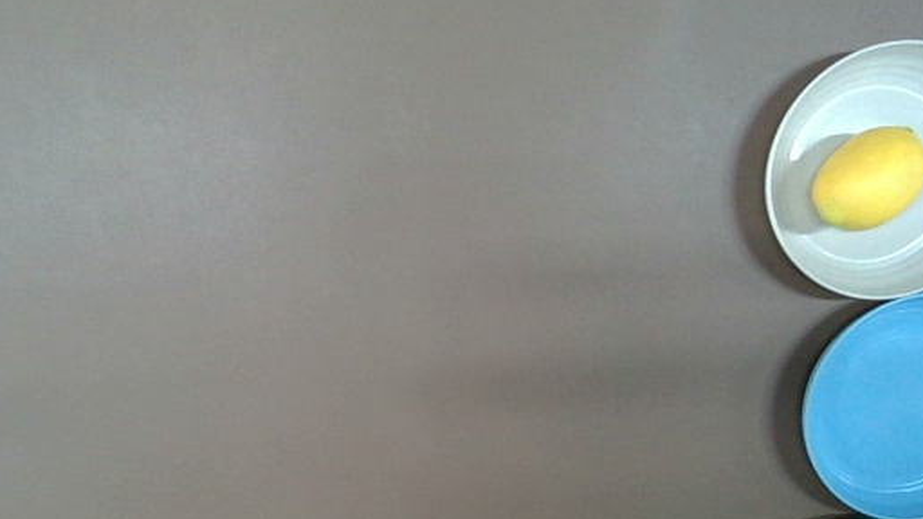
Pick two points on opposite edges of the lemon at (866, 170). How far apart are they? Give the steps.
Real span ≈ 6.6 cm
Edges: (851, 140), (891, 218)
Span in the image = √((891 - 851)² + (218 - 140)²) = 88 px
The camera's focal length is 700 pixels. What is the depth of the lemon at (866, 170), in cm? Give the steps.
Depth = focal length × real span / span in the image = 700 × 6.6 / 88 = 52.5 cm
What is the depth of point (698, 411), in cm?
59.9
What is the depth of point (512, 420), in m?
0.599
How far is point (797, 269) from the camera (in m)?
0.579
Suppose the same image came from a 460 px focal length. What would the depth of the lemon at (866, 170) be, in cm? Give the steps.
Depth = focal length × real span / span in the image = 460 × 6.6 / 88 = 34.5 cm
